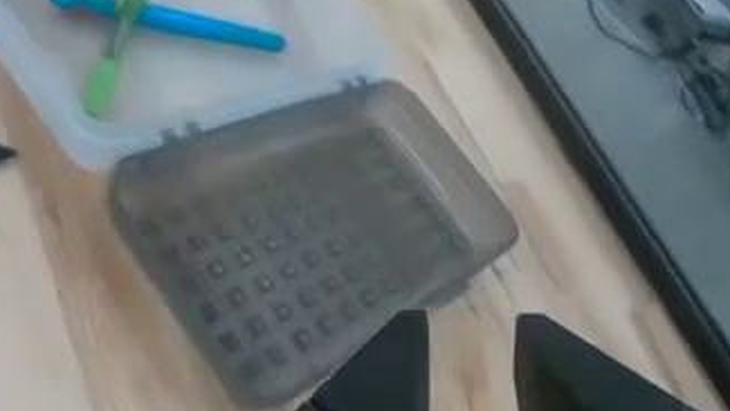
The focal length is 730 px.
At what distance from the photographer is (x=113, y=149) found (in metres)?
0.331

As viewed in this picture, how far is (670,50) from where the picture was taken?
310.5 cm

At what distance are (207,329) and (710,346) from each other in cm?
36.7

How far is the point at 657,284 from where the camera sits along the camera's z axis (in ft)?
1.753

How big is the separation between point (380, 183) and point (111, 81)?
0.163 m

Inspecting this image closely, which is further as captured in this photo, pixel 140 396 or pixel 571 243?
pixel 571 243

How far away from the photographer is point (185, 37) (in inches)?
17.15

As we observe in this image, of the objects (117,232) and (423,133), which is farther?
(423,133)

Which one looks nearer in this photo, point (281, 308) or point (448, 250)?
point (281, 308)

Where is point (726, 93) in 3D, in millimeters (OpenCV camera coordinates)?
(1547, -480, 3024)

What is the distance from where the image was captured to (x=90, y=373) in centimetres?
30.4

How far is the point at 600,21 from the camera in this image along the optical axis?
2990 mm

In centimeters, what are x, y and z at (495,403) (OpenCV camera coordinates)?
(7.3, 10.9, 39.8)

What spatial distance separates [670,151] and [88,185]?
2.644 metres

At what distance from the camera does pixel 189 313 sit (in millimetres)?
339

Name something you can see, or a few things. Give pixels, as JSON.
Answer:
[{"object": "clear supply box", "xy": [167, 30]}]

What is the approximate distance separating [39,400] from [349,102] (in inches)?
9.50

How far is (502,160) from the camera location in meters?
0.533
